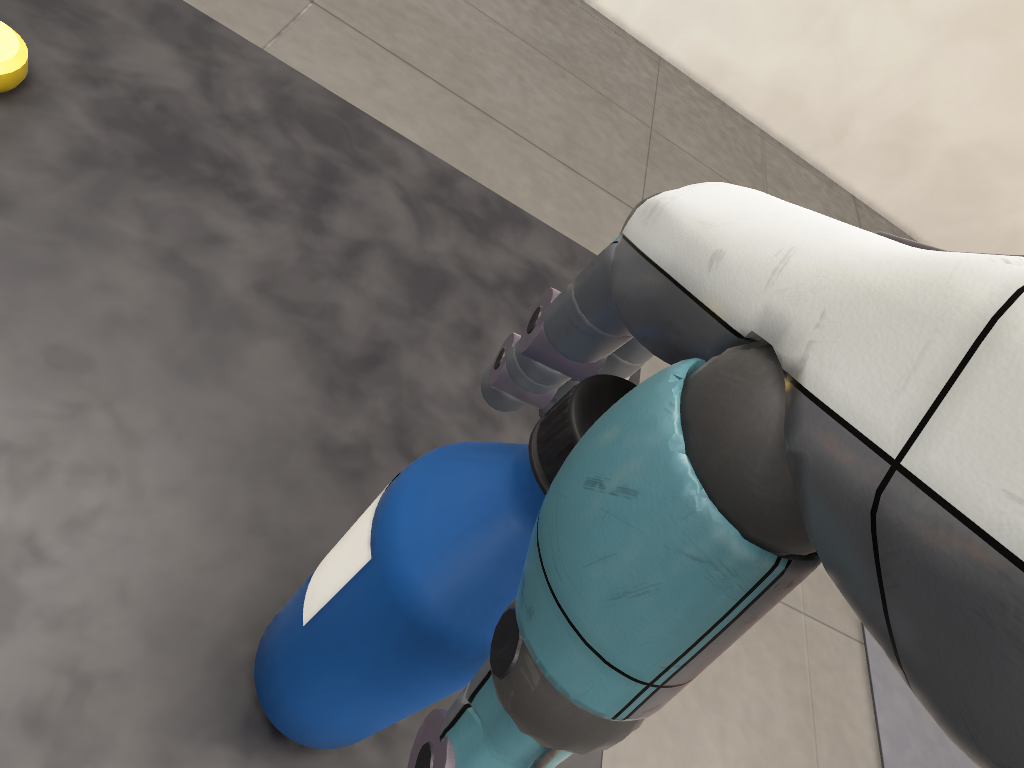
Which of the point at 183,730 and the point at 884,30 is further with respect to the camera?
the point at 884,30

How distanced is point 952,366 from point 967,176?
13.325ft

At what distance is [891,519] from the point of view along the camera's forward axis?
72 mm

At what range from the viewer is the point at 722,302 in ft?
0.353

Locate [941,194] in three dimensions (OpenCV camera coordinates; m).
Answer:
(2.085, -0.920, 3.490)

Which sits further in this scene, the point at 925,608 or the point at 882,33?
the point at 882,33

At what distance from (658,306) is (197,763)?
0.261 meters

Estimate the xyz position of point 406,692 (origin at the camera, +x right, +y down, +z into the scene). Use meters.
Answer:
(-0.033, 0.096, 0.223)

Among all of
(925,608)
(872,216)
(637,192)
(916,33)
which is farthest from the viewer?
(872,216)

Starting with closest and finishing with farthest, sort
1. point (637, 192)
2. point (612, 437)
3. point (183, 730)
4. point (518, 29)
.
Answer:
point (612, 437) → point (183, 730) → point (637, 192) → point (518, 29)

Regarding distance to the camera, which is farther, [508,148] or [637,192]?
[637,192]

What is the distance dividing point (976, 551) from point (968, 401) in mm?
15

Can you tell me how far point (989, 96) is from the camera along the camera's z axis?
313.3 cm

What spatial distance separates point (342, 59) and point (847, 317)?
2215 millimetres

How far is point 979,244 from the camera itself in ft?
11.939

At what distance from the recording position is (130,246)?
381 millimetres

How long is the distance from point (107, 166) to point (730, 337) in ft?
1.342

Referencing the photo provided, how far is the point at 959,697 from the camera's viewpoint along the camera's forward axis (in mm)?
71

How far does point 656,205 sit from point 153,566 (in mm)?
266

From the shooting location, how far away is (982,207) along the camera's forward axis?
137.69 inches

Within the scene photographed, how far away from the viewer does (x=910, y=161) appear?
3.403 metres

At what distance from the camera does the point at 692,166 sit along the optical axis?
282.1 centimetres

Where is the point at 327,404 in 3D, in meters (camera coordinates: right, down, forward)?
(-0.100, 0.011, 0.390)
